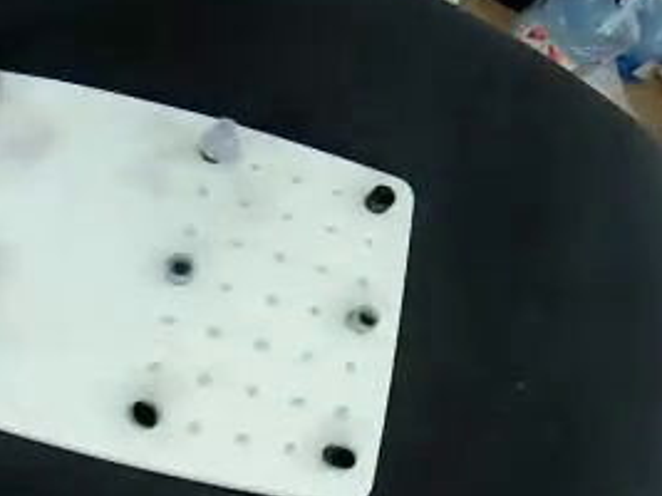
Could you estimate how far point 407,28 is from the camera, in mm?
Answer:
318 millimeters from the camera.
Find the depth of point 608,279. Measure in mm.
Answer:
Somewhere near 311 millimeters.
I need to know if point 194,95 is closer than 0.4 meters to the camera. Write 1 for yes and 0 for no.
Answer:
1
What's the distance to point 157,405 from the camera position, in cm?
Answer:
Looks like 18.8 centimeters.
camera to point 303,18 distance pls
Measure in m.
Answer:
About 0.290 meters.
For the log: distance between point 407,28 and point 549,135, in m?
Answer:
My estimate is 0.116 meters.
